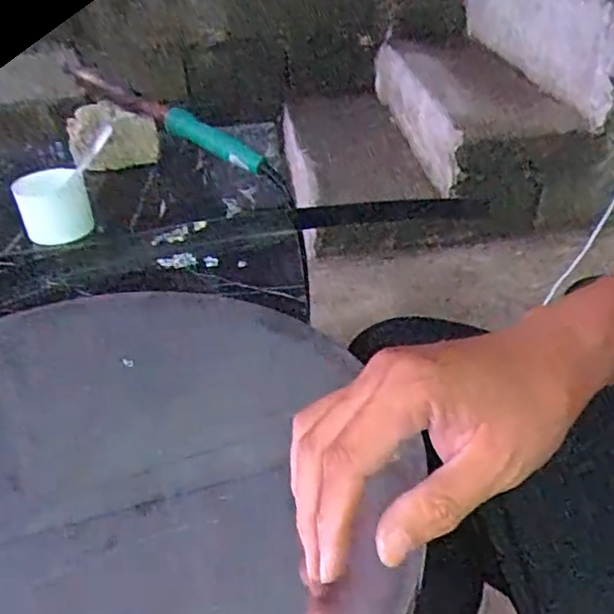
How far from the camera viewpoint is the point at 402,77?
208.5cm

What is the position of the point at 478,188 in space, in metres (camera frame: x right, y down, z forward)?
(0.436, -0.301, 1.579)

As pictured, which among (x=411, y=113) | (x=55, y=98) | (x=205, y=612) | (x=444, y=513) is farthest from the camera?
(x=411, y=113)

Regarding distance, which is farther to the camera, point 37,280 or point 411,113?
point 411,113

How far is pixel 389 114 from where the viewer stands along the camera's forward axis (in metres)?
2.334

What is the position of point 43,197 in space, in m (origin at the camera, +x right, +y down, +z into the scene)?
(-0.246, -0.103, 0.580)

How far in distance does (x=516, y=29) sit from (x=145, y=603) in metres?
2.173

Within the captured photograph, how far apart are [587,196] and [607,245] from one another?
0.191m

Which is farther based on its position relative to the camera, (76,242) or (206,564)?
(76,242)

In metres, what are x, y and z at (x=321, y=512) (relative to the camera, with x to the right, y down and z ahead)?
(0.006, 0.086, 0.259)

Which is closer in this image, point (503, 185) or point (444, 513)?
point (444, 513)

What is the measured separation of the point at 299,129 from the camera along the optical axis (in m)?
2.163

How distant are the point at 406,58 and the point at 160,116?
1.473m

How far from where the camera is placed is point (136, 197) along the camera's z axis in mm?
676

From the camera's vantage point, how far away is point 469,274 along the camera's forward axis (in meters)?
1.691

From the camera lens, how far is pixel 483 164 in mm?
1547

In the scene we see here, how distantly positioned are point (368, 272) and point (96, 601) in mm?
1365

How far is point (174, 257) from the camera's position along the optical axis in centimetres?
56.7

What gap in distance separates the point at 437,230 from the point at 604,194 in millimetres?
504

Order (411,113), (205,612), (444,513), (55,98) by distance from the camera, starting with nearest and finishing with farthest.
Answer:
(444,513)
(205,612)
(55,98)
(411,113)

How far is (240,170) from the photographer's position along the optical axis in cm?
69.0

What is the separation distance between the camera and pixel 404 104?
7.260 ft

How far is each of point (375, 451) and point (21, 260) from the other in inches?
17.41
